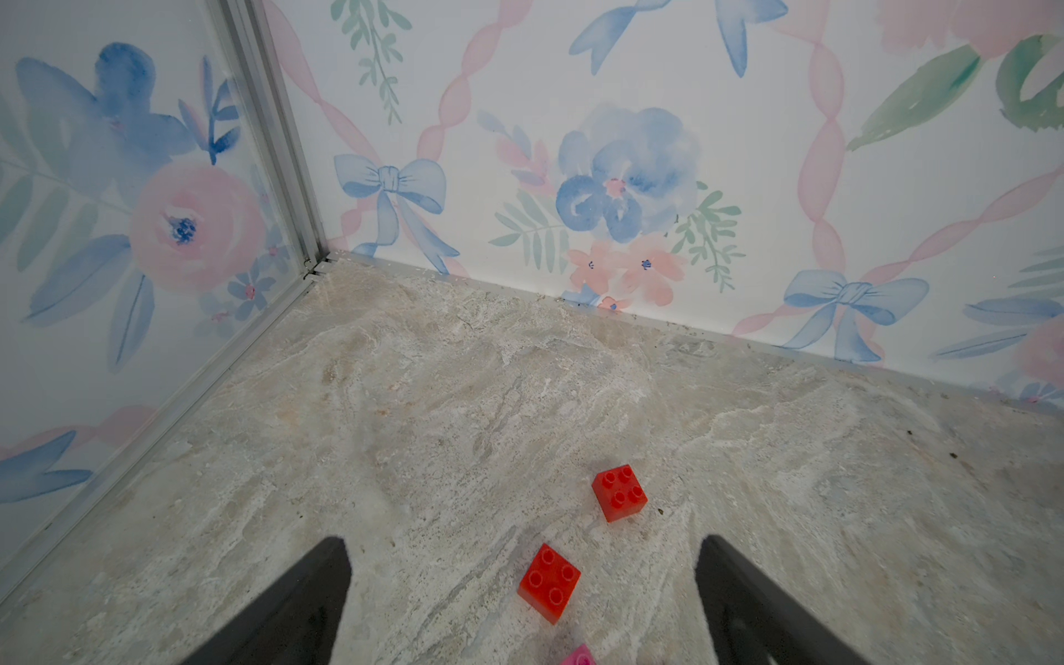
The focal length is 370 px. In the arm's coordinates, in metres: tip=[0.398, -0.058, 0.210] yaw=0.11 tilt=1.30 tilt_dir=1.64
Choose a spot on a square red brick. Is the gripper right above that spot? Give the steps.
Square red brick: pixel (550, 580)
Spot straight below the gripper: below the picture
Error right in the picture: about 0.038 m
Error up in the picture: about 0.046 m
Picture right, in the arm's axes = (cos(yaw), sin(yaw)) = (cos(0.11), sin(0.11)) = (0.994, 0.110)
Picture up, in the arm's axes = (-sin(yaw), cos(yaw)) = (-0.110, 0.994)
Move = error right * picture right + error up * picture up = 0.038 * (0.994, 0.110) + 0.046 * (-0.110, 0.994) = (0.033, 0.050) m
Target = tip + move = (0.398, -0.058) + (0.033, 0.050) = (0.431, -0.008) m
Distance to move = sqrt(0.033^2 + 0.050^2) = 0.060 m
Lined up (within 0.02 m)? 0.060 >= 0.02, so no
